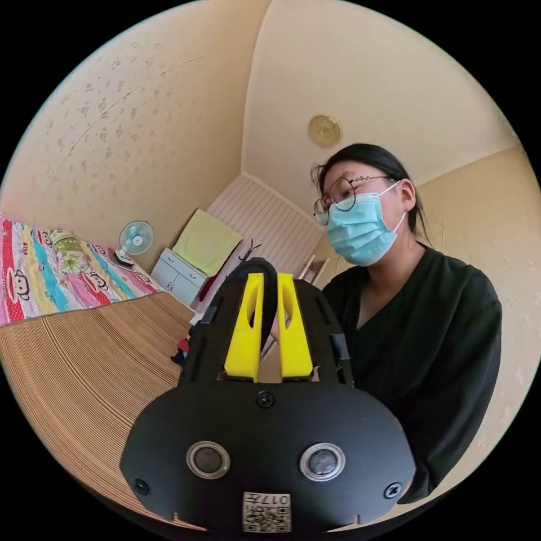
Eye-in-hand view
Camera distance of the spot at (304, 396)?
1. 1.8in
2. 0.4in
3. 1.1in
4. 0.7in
1
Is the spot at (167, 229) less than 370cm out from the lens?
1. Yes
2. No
1
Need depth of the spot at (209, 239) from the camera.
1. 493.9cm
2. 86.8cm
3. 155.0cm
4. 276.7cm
4
